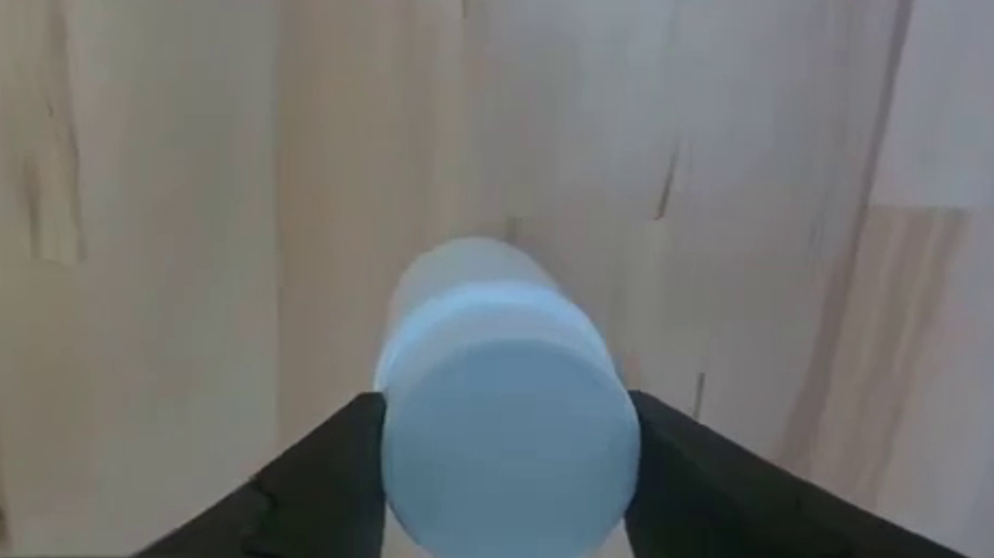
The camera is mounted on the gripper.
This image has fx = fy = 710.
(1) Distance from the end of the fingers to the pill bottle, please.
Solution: Approx. 1.6 cm.
